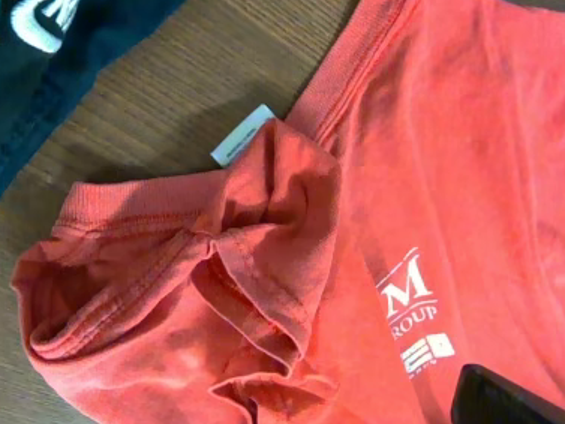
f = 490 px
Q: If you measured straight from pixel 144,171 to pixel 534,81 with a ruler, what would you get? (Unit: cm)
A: 20.4
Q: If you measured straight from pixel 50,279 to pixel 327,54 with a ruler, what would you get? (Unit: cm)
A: 15.5
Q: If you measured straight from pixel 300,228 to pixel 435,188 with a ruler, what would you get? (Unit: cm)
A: 9.0
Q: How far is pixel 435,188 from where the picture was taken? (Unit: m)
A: 0.260
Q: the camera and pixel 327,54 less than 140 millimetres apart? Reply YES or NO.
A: NO
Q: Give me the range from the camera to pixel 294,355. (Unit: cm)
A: 18.9
